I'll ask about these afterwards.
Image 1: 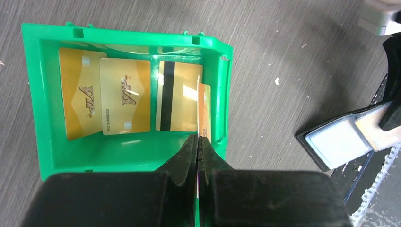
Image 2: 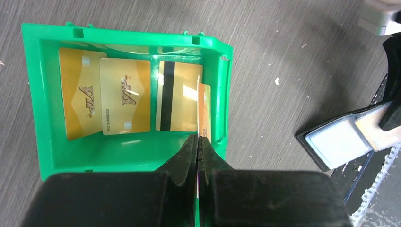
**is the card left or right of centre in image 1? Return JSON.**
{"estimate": "left"}

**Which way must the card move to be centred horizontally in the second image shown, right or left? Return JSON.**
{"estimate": "right"}

